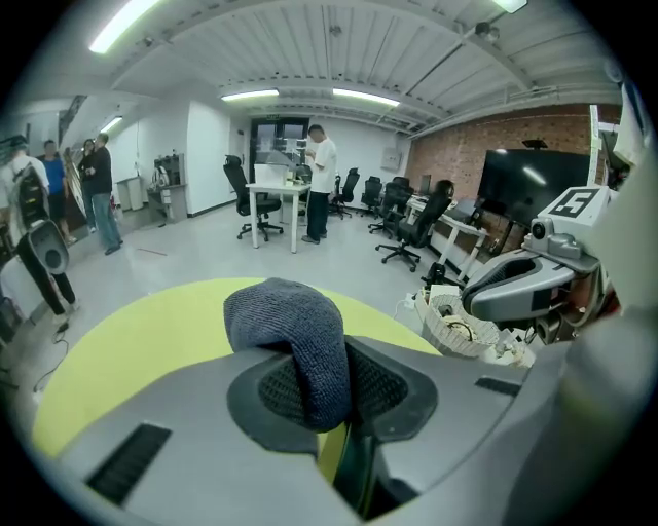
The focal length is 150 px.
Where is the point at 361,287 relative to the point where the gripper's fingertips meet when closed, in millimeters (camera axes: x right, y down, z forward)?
(335, 215, 1395)

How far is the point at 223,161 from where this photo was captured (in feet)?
10.29

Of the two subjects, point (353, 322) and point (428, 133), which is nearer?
point (353, 322)

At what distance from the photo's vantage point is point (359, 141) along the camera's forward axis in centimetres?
402.7

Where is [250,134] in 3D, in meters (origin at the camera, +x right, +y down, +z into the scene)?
(-2.438, -4.043, 3.888)

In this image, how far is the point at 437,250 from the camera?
2552 mm

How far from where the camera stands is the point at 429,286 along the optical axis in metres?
1.47

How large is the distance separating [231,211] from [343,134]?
388.9cm

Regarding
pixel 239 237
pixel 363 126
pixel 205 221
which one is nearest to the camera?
pixel 239 237

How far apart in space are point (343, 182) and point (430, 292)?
439.9cm

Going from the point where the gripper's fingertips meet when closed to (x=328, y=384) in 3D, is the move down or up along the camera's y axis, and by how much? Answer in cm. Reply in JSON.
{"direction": "down", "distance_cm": 2.2}

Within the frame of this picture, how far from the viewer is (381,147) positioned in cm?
405.2

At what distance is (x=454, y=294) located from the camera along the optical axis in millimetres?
1101

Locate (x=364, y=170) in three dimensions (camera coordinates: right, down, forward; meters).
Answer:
(1.183, -2.825, 4.418)

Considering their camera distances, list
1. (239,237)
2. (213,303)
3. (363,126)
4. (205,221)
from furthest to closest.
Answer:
(363,126)
(205,221)
(239,237)
(213,303)

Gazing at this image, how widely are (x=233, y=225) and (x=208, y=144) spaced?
7.190ft

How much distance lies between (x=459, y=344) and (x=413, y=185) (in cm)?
430.9

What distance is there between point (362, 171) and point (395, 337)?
5230mm

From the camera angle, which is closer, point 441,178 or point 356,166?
point 441,178

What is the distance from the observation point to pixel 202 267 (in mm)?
1379

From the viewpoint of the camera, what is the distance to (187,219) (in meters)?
2.54

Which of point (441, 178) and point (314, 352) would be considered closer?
point (314, 352)

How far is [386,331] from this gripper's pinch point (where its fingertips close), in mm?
146

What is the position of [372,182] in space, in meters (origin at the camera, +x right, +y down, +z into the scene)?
(1.354, -2.292, 4.214)

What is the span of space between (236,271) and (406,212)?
315.8 centimetres

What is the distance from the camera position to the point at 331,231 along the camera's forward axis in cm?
278.5

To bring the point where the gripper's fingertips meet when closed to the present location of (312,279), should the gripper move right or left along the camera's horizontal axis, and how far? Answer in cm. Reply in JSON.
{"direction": "left", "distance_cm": 15.0}
